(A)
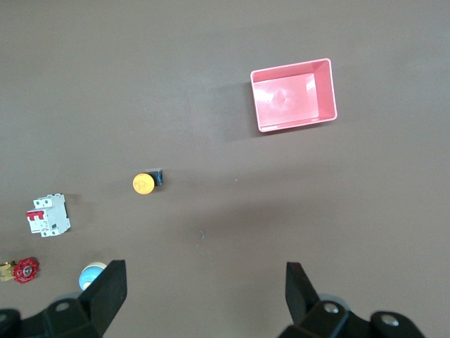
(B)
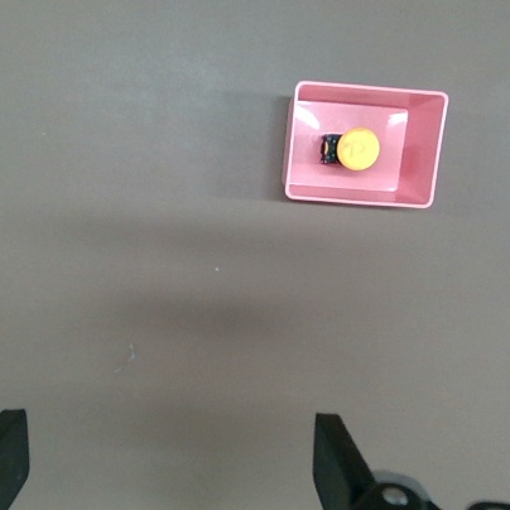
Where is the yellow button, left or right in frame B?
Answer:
right
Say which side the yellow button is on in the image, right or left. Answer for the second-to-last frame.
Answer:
left
